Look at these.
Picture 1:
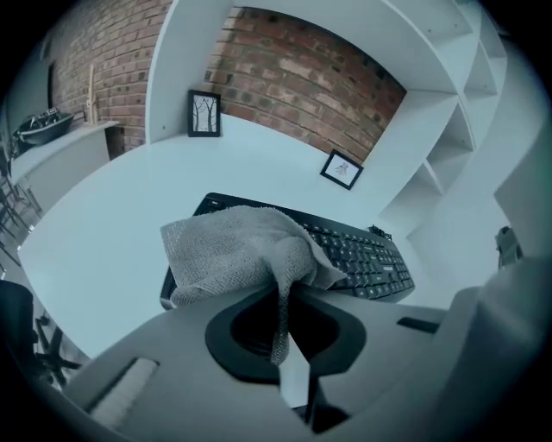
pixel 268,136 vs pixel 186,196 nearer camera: Pixel 186,196.
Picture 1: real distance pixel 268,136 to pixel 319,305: 51.1 centimetres.
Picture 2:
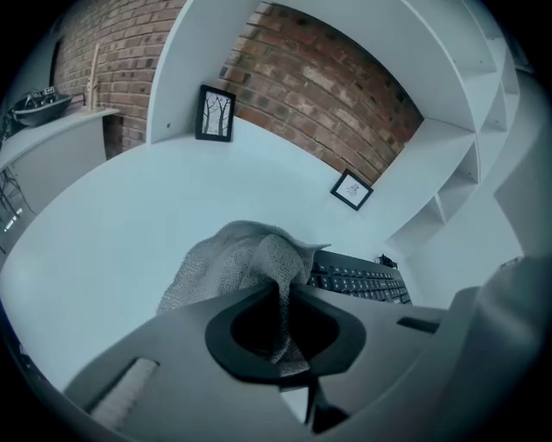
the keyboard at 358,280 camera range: 17.1 centimetres.
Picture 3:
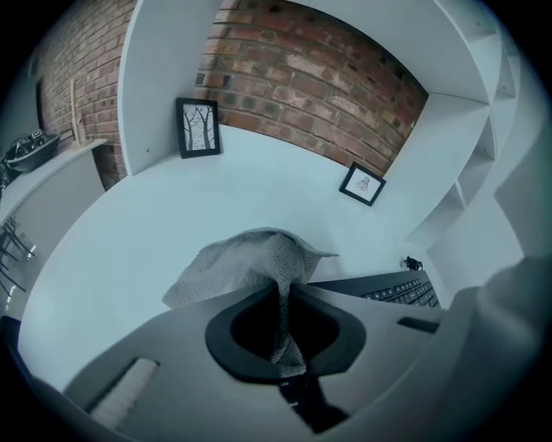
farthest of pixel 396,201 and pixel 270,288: Pixel 396,201.
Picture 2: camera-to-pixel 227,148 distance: 33.5 centimetres.
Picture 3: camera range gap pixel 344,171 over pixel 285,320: 32.0 centimetres.
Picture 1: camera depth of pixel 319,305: 6.5 centimetres.
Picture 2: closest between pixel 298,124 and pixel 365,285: Pixel 365,285.
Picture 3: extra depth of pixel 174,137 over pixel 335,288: 13.1 centimetres.
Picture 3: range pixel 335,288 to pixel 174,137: 46.0 centimetres.
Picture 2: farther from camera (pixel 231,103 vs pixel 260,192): Pixel 231,103.
